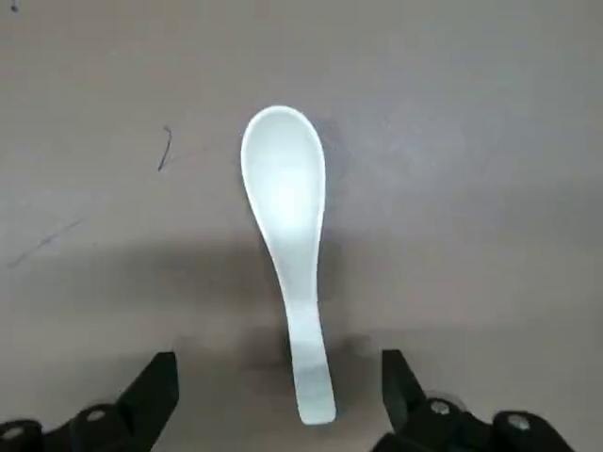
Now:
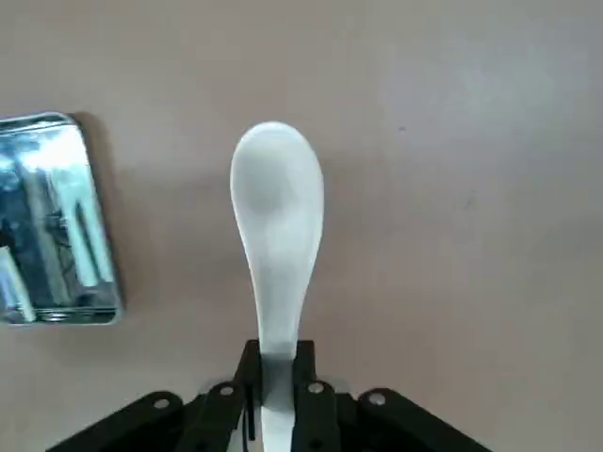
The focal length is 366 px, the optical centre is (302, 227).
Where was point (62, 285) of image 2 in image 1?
out of view
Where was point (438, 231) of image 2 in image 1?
[102, 227]
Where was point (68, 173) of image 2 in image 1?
out of view
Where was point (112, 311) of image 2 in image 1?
out of view
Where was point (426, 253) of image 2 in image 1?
[84, 279]
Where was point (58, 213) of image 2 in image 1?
out of view
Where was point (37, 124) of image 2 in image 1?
out of view
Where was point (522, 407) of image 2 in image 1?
out of view
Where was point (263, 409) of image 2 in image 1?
moved
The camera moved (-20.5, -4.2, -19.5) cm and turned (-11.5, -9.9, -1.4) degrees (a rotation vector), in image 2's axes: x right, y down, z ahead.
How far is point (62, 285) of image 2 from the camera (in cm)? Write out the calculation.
Match in image 1: out of view, so can't triangulate
Depth by eye ~ 48.4 cm
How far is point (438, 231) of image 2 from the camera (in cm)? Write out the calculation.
Match in image 1: (102, 227)
Lens distortion: small
Without the rotation = (102, 227) rotated by (11.5, 9.9, 1.4) degrees = (176, 151)
Disparity in x = 176 - 438 = -262 px
Pixels from centre = 176 - 302 = -126 px
Depth = (focal length * move right - pixels from centre * move ahead) / disparity = (366 * (-20.5) - (-126) * (-19.5)) / (-262) = (-7503 - 2457) / (-262) = -9960 / (-262) = 38.0 cm
